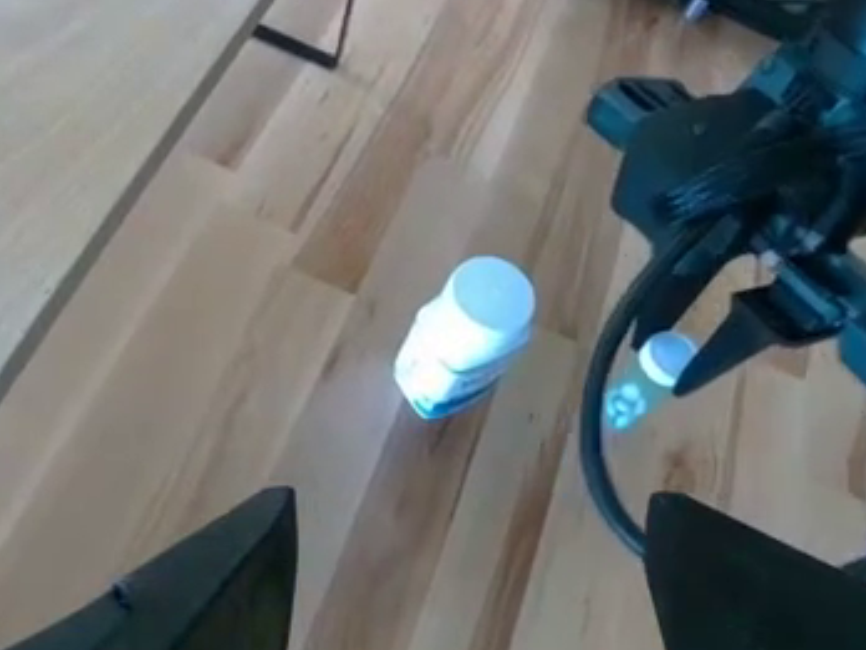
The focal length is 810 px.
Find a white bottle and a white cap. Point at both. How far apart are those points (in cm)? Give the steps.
White bottle: at (466, 342), depth ≈ 34.8 cm
White cap: at (670, 347), depth ≈ 35.8 cm
Gap in the image plane ≈ 9.1 cm
Depth gap = 35.8 - 34.8 = 1.0 cm
Straight-line distance = √(gap in the image plane² + depth gap²) = √(9.1² + 1.0²) = 9.2 cm
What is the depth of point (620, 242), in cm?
49.0
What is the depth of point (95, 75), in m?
0.269
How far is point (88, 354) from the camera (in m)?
0.381
